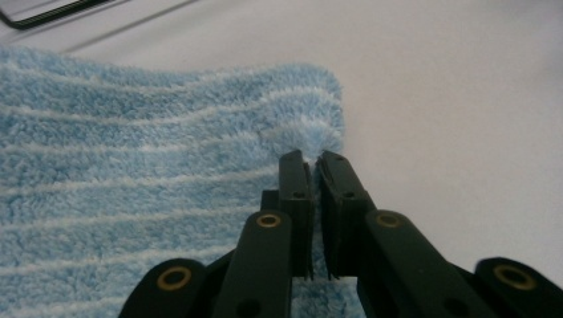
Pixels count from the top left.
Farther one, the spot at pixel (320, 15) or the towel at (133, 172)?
the spot at pixel (320, 15)
